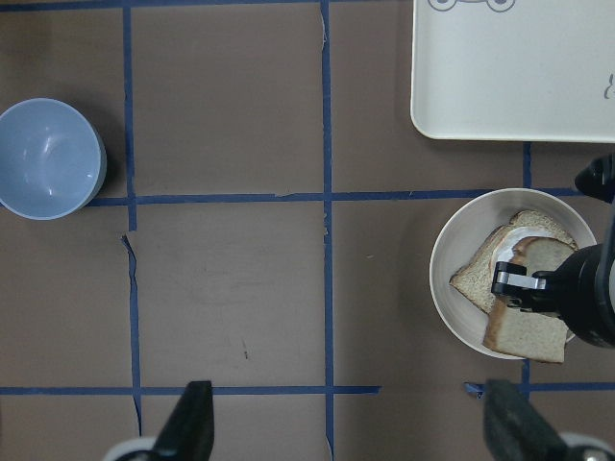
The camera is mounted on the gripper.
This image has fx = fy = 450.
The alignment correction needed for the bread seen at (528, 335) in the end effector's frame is 22 centimeters to the right and 9 centimeters down.
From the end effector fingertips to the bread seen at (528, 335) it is 39 centimeters.
